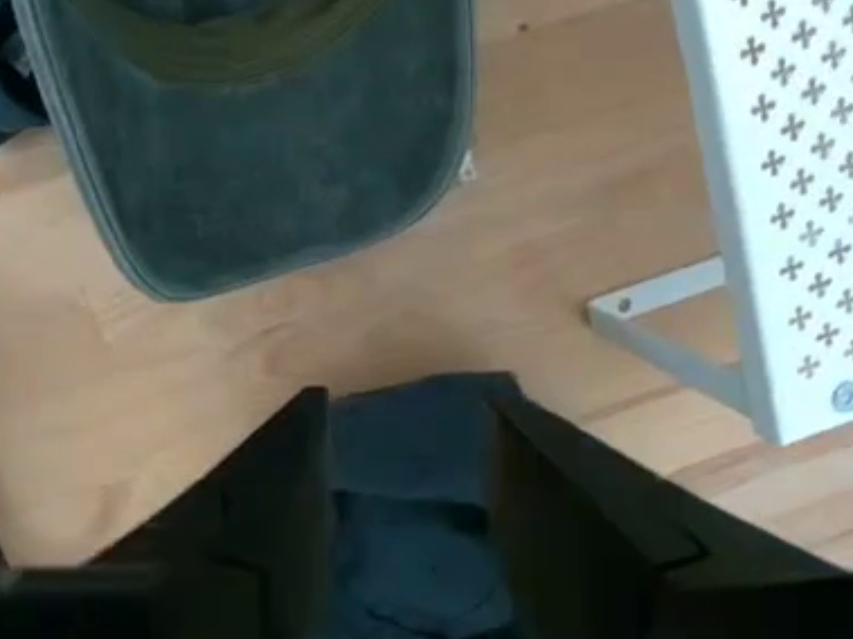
Relative to the jaws, the side-to-side position of the grey hat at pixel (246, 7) is 4.4 cm left.
Depth-wise, along the approach, the grey hat lies in front of the fingers by 19.9 cm.
